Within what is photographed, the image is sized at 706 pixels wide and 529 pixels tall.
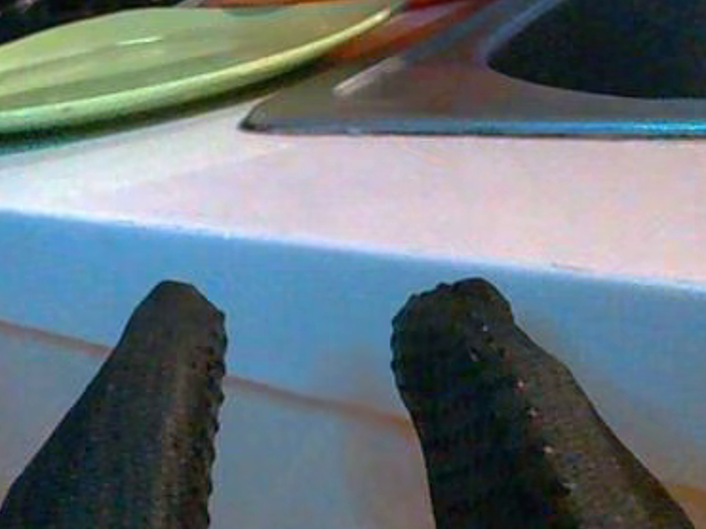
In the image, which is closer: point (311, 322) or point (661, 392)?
point (661, 392)

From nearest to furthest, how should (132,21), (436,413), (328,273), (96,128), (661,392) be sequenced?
(436,413) < (661,392) < (328,273) < (96,128) < (132,21)

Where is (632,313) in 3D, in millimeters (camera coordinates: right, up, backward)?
(43, -7, -123)

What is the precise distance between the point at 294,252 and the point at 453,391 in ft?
0.233

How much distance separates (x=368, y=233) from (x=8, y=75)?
11.80 inches

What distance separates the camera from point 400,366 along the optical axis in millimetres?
112

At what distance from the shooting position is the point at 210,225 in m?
0.164

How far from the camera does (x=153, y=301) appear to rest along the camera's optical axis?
9.4cm

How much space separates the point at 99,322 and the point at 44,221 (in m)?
0.030

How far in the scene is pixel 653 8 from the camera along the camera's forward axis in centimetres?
46.7

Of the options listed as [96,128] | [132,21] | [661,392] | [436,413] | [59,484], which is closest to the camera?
[59,484]

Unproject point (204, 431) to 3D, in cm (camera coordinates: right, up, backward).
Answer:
(-1.5, -1.7, -7.6)

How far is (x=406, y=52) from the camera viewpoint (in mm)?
301

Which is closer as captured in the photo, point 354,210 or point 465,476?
point 465,476

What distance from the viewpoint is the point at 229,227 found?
0.163 meters

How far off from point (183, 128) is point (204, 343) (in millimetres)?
167

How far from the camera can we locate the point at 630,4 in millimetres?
461

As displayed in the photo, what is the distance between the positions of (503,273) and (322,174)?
67mm

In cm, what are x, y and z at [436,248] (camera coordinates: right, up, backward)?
(1.5, 0.3, -14.3)

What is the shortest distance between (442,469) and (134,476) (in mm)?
39

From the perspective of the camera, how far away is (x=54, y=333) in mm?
220

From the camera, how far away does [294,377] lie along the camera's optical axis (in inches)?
6.61

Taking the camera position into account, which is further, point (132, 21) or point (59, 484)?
point (132, 21)
